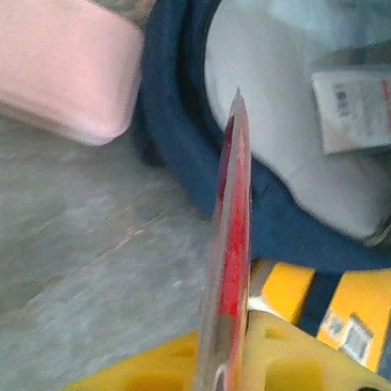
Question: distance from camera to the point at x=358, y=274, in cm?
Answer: It's 38.3 cm away.

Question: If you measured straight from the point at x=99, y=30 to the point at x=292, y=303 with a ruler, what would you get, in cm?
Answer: Roughly 24.8 cm in a straight line.

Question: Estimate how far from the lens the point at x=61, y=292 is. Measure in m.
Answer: It's roughly 0.272 m from the lens.

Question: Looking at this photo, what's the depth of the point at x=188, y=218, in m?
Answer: I'd estimate 0.330 m.

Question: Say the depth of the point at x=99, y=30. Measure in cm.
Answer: 27.9 cm.

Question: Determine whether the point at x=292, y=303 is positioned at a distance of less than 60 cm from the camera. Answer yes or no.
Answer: yes

